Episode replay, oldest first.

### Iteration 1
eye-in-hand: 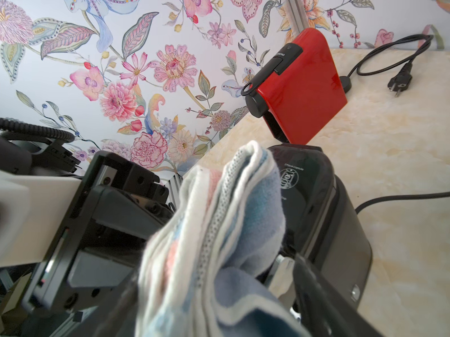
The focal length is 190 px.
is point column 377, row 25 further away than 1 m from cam No
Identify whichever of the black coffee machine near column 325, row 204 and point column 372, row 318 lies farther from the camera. Point column 372, row 318
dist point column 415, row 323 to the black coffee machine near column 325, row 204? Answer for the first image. 0.232 m
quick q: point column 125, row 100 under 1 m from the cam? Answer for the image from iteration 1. Yes

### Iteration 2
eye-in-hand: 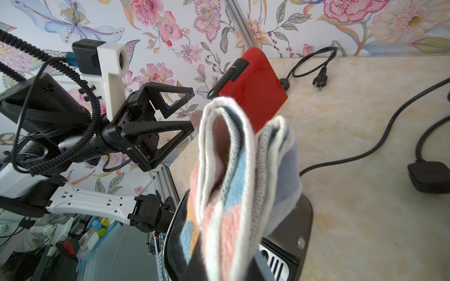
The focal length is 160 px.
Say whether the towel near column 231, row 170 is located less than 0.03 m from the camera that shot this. No

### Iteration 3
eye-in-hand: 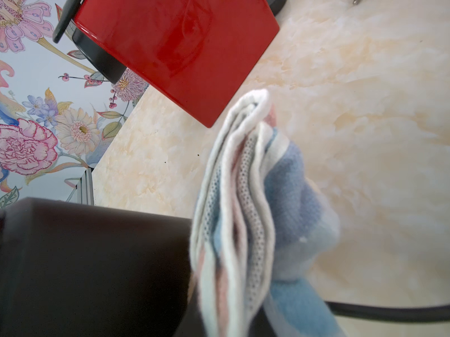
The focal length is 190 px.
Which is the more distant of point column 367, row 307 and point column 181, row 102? Point column 181, row 102
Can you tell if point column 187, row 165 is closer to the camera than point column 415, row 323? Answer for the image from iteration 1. No
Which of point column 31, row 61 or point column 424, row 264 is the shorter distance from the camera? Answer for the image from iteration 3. Point column 424, row 264
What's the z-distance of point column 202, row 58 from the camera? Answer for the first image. 0.658 m
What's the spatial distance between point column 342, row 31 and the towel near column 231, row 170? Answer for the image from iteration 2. 0.635 m
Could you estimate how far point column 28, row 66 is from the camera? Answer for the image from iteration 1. 0.504 m
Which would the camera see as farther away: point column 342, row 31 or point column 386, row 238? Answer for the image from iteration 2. Point column 342, row 31
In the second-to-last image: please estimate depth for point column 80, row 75 0.189 m
